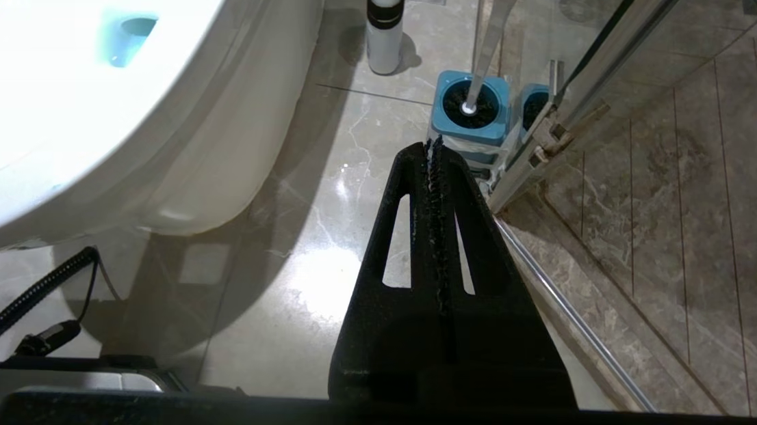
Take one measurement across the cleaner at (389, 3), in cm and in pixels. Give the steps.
True size ≈ 5.6 cm
Edge pixels: (367, 2), (404, 4)
Size in the image = √((404 − 367)² + (4 − 2)²) = 37 px
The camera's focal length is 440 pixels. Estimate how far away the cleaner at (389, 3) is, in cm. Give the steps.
Distance from the camera = focal length × true size / size in the image = 440 × 5.6 / 37 = 66.6 cm
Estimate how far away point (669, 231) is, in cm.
69.5
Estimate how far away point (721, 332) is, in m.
0.65
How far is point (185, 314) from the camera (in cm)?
65.7
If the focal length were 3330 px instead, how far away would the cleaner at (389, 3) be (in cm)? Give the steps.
Distance from the camera = focal length × true size / size in the image = 3330 × 5.6 / 37 = 504.0 cm
